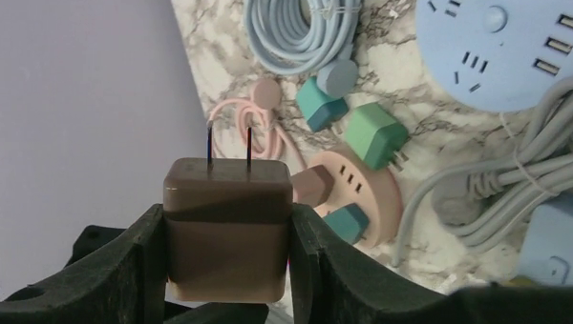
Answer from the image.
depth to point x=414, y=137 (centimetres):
35
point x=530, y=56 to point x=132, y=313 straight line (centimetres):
24
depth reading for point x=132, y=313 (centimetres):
9
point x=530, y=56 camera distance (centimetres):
23
